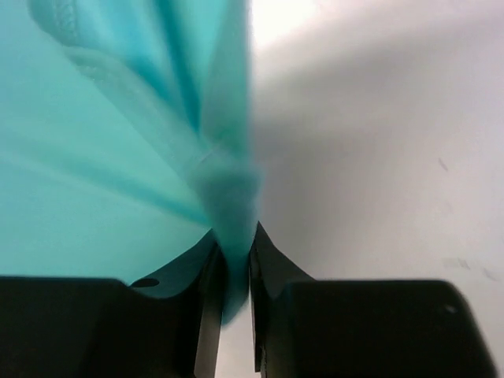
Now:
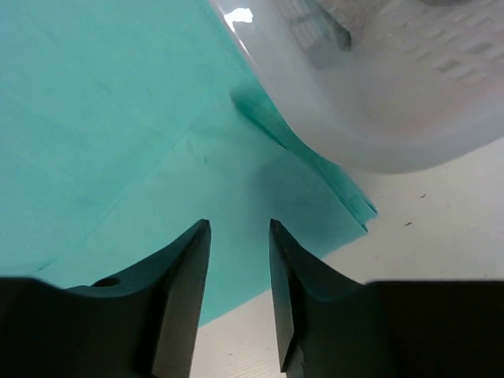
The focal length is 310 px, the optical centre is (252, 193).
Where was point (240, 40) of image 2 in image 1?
moved
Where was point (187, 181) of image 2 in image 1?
out of view
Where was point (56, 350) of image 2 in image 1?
on the gripper
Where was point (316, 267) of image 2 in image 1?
on the gripper
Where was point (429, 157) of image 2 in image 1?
moved
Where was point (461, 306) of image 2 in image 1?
on the gripper
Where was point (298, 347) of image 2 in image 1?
on the gripper
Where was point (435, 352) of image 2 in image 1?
on the gripper
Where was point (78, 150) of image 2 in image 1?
out of view
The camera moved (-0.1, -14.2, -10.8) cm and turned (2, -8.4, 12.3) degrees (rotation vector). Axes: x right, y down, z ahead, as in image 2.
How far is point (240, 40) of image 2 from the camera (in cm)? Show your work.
In image 1: it moved, so can't triangulate
Depth: about 8.5 cm
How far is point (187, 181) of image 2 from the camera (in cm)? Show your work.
In image 1: out of view, so can't triangulate
Depth: about 21.8 cm
